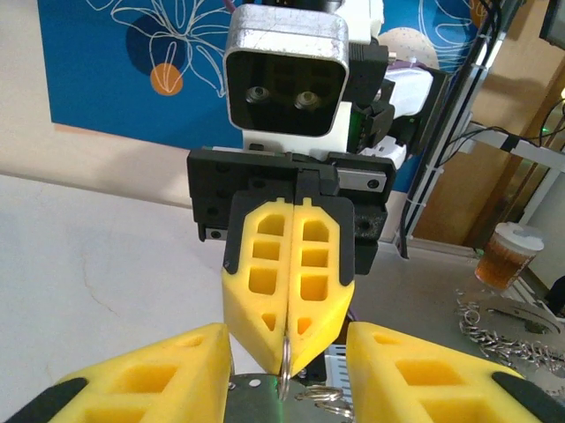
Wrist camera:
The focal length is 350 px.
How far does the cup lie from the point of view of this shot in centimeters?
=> The estimated depth of the cup from the camera is 68.1 cm.
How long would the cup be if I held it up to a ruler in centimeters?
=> The maximum extent of the cup is roughly 14.3 cm.
